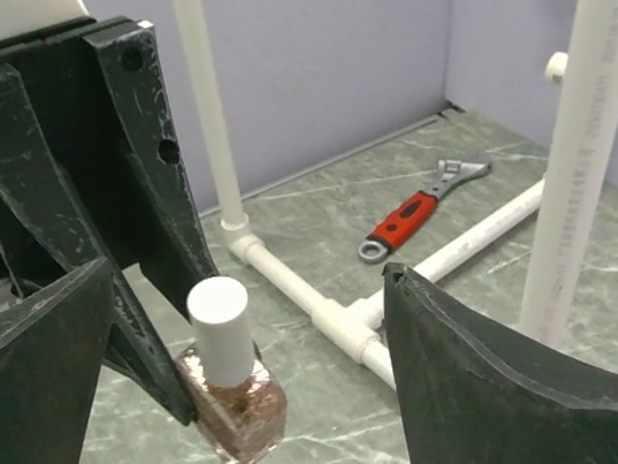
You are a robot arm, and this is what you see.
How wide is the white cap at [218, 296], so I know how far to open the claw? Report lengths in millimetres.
Approx. 15 mm
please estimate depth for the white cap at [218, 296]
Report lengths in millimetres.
Approx. 151 mm
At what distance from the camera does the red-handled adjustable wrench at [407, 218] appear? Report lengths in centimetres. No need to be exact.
Approx. 70 cm
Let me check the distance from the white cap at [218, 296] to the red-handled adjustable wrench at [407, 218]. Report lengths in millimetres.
Approx. 576 mm
